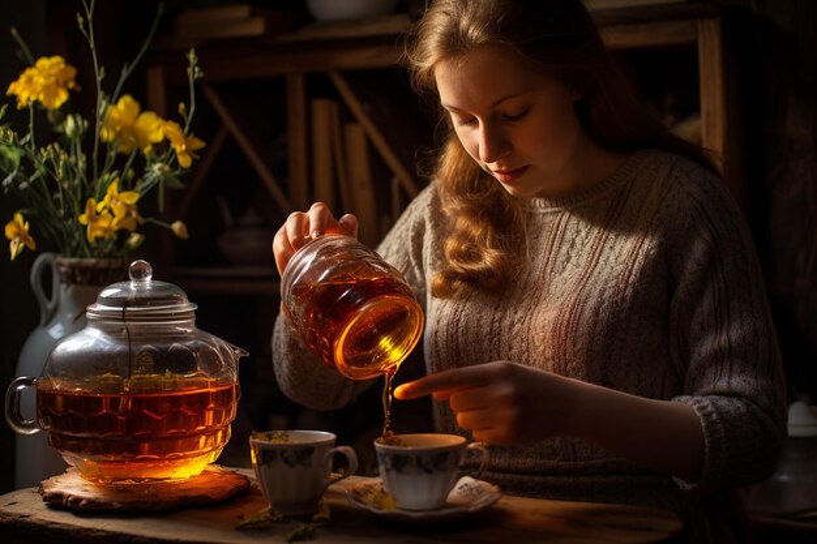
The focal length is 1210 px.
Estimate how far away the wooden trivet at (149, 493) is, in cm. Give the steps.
Endpoints: (38, 491), (250, 488)
Actual span: about 22.1 cm
Span in the image = sqrt((250 - 38)^2 + (491 - 488)^2) = 212 px
Distance = focal length * actual span / span in the image = 1210 * 22.1 / 212 = 126.1 cm
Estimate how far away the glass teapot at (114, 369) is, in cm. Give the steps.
Endpoints: (175, 285), (27, 436)
Actual span: about 23.0 cm
Span in the image = sqrt((175 - 27)^2 + (436 - 285)^2) = 211 px
Distance = focal length * actual span / span in the image = 1210 * 23.0 / 211 = 131.9 cm
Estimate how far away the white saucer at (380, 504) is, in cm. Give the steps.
Endpoints: (349, 499), (501, 495)
Actual span: about 15.0 cm
Span in the image = sqrt((501 - 349)^2 + (499 - 495)^2) = 152 px
Distance = focal length * actual span / span in the image = 1210 * 15.0 / 152 = 119.4 cm
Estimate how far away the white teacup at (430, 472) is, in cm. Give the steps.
Endpoints: (377, 461), (487, 461)
Actual span: about 10.6 cm
Span in the image = 487 - 377 = 110 px
Distance = focal length * actual span / span in the image = 1210 * 10.6 / 110 = 116.6 cm
